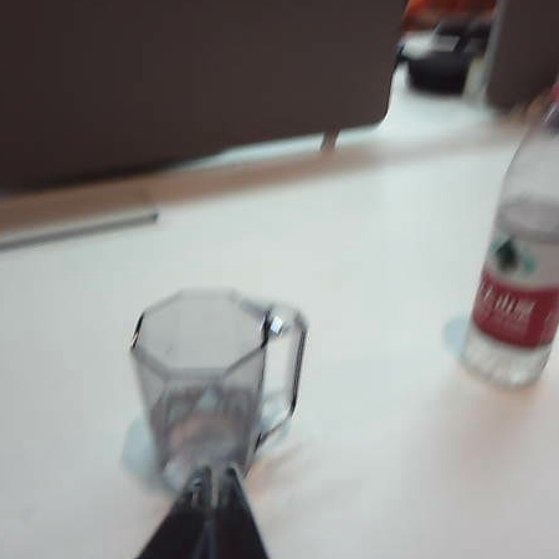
Measure the sideways offset of the bottle at column 550, row 193 from the jaws. 0.188 m right
Depth reading at the bottle at column 550, row 193? about 0.371 m
